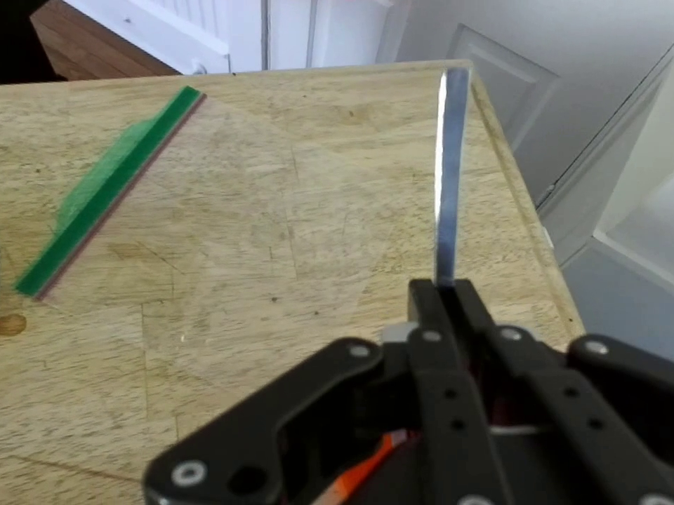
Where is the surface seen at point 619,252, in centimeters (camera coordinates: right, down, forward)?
(23.6, 0.0, 42.7)

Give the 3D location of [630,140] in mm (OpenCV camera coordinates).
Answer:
(316, -121, 550)

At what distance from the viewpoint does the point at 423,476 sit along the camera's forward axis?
77 mm

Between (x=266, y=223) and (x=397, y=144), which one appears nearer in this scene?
(x=266, y=223)

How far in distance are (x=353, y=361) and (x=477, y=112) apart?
305mm

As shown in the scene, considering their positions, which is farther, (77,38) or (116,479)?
(77,38)

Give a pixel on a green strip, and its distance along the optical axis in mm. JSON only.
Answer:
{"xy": [114, 196], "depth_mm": 308}

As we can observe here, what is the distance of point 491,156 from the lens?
0.36 metres

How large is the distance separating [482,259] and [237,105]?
0.19m

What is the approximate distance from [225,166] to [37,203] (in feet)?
0.36

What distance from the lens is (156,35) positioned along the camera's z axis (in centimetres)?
153.9

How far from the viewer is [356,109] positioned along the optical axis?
362mm

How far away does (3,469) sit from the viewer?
0.776 feet

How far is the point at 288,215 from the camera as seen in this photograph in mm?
316

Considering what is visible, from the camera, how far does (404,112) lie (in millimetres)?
366

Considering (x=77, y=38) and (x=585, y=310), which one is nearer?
(x=585, y=310)

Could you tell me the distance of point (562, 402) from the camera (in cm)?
9.3

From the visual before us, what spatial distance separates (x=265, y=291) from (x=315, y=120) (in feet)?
0.43
